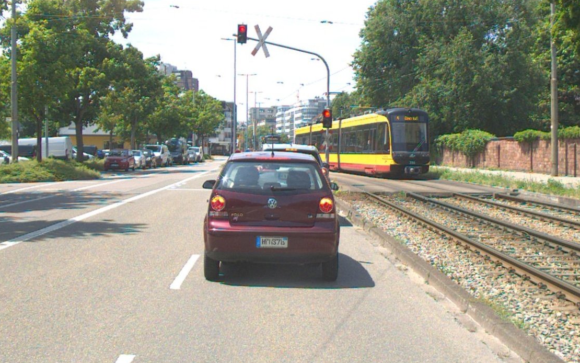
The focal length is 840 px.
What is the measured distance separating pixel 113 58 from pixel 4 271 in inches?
1868

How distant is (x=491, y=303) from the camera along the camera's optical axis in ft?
27.1

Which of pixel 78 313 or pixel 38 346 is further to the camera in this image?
pixel 78 313

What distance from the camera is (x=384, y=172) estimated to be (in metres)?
44.0

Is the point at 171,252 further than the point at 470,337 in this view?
Yes

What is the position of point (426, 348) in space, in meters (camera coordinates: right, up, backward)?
(1.08, -1.25, -6.73)

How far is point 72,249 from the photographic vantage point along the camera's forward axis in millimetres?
12581

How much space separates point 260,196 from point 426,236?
22.0 feet

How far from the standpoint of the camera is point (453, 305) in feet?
28.8

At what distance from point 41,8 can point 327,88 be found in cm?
1904

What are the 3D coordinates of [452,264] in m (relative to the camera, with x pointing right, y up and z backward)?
(2.25, -1.09, -11.76)

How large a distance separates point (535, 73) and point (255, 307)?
7578cm

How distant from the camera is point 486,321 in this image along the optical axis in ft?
25.7

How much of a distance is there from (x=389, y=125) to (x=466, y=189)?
1203 centimetres

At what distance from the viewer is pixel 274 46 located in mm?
34895

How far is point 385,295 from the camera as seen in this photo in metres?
9.10

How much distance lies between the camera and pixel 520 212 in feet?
70.8

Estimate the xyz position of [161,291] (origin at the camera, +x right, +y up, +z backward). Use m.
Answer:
(-1.38, -1.12, -9.09)

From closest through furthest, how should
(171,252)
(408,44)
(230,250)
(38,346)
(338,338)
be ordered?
(38,346)
(338,338)
(230,250)
(171,252)
(408,44)

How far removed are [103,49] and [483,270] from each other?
1837 inches

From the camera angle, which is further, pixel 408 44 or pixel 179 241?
pixel 408 44

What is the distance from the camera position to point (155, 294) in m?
8.89

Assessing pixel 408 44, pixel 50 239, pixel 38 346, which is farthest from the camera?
pixel 408 44
